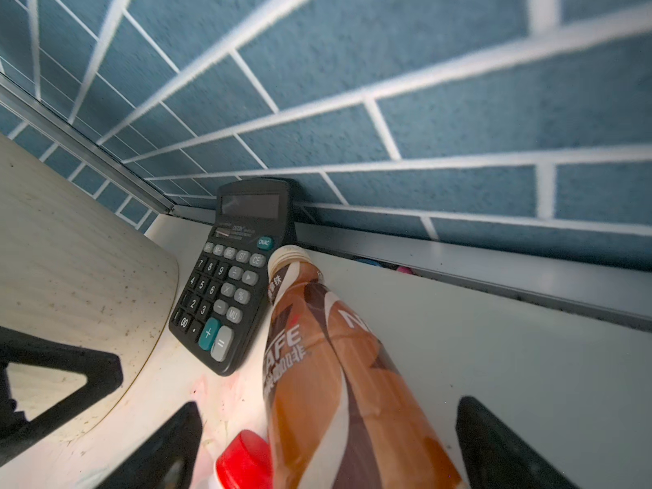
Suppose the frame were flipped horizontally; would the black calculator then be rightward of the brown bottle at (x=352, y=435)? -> Yes
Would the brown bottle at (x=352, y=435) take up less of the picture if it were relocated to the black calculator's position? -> Yes
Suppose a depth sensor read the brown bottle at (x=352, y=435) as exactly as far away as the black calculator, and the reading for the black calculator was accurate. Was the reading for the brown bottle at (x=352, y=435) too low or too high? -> Too high
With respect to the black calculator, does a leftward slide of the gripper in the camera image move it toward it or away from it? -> Toward it
